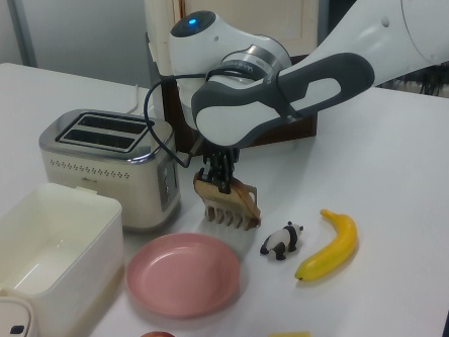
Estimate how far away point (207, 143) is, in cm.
99.6
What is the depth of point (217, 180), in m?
1.045
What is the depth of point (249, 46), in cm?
85.4
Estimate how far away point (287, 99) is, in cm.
74.4
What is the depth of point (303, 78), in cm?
72.1
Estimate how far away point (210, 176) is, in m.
1.021
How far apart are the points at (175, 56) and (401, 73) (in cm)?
32.0
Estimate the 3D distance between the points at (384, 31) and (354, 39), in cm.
3.3
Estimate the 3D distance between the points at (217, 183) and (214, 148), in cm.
7.7
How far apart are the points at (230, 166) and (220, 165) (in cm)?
4.3
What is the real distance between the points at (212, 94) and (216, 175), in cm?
30.3
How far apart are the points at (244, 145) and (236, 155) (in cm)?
26.2
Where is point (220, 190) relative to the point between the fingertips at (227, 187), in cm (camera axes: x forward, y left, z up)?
-1.7, 1.2, -0.4
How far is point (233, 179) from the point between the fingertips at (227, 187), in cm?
2.3
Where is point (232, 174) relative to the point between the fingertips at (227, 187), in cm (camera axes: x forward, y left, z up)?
-2.2, -0.7, 2.5
